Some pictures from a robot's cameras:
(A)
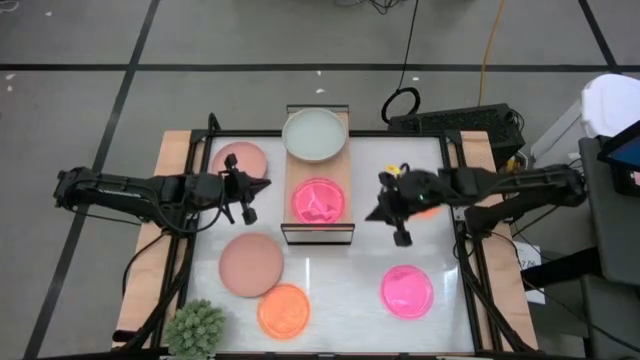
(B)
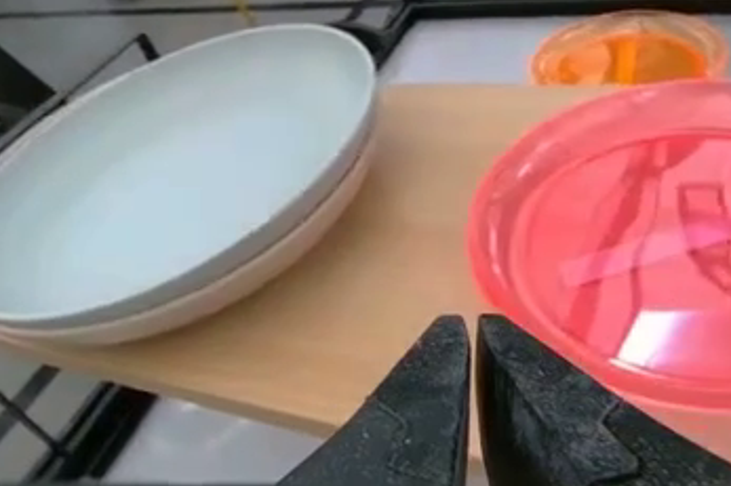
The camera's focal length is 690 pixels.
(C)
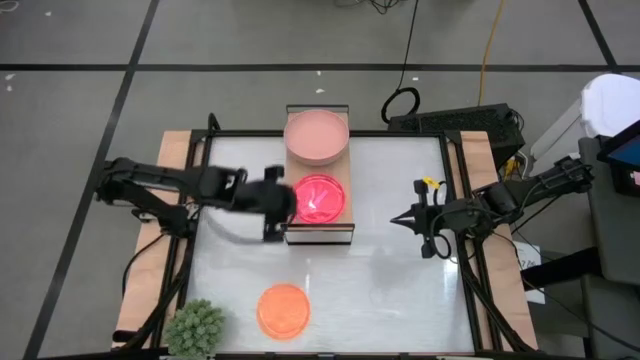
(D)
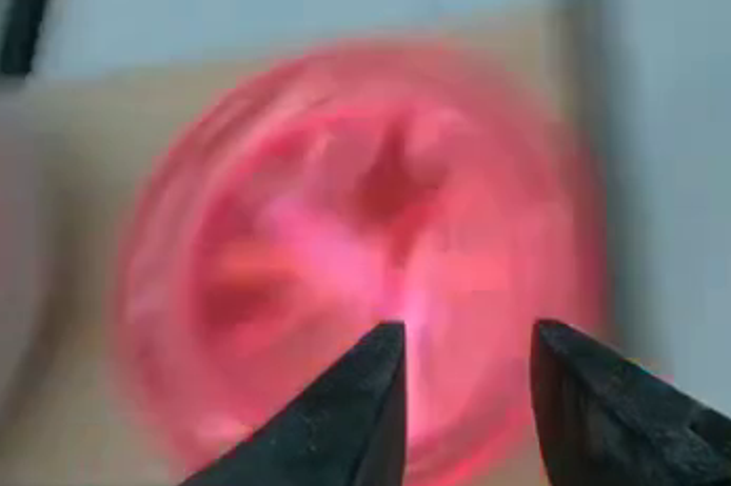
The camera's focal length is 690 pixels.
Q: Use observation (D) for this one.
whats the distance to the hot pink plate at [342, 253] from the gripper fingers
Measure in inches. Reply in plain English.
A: The hot pink plate at [342, 253] is located 5.2 inches from the end effector's fingertips.
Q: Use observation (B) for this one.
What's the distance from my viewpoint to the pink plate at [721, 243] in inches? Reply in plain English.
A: The camera's distance to the pink plate at [721, 243] comes out to 9.3 inches.
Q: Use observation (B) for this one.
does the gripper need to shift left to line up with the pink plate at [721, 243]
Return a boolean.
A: false
